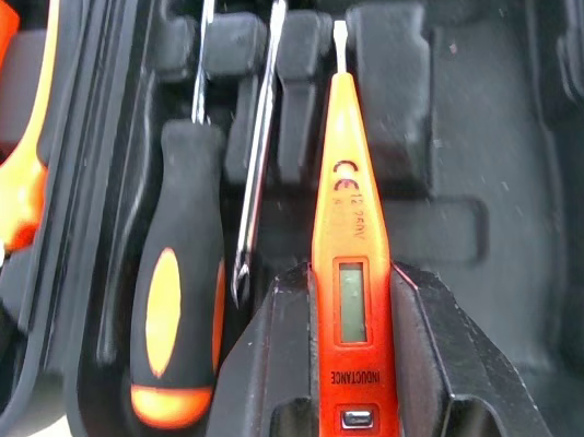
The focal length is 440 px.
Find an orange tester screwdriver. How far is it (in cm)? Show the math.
Location: (360, 428)
Opposite edges: (312, 263), (390, 261)
Span in the image = sqrt((390 - 312)^2 + (263 - 261)^2) = 78 px
Real span: about 1.6 cm
Distance = focal length * real span / span in the image = 440 * 1.6 / 78 = 9.0 cm
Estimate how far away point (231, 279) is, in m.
0.120
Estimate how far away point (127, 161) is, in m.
0.117
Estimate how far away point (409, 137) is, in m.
0.105
